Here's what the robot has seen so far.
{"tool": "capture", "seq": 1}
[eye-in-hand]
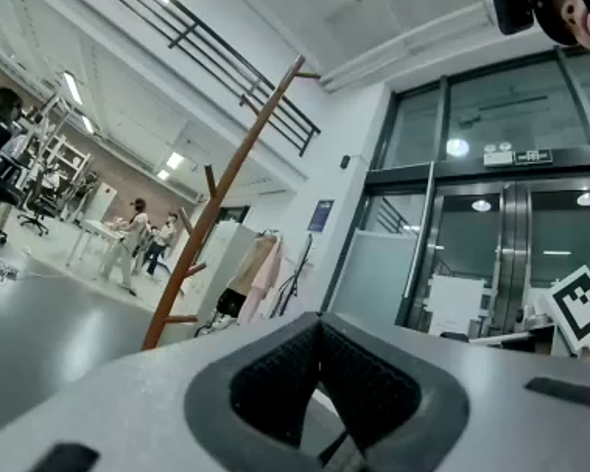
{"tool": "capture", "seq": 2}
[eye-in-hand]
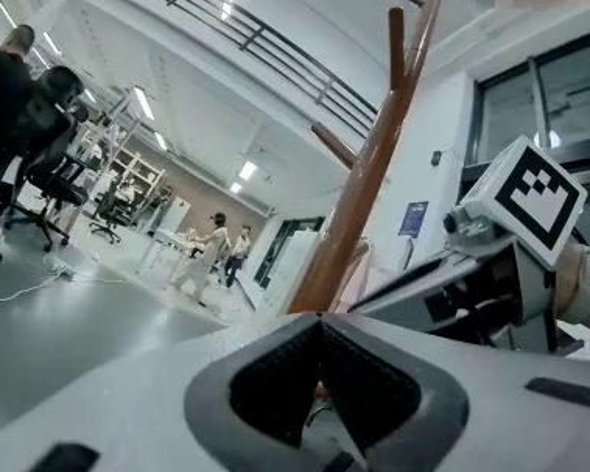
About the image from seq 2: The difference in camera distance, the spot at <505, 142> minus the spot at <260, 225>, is -5.9 m.
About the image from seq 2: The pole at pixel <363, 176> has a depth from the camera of 0.2 m.
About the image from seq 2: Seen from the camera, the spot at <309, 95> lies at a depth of 3.1 m.
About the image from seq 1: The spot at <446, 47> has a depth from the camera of 2.5 m.
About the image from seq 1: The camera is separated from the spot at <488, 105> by 2.2 m.
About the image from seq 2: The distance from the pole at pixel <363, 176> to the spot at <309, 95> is 3.5 m.
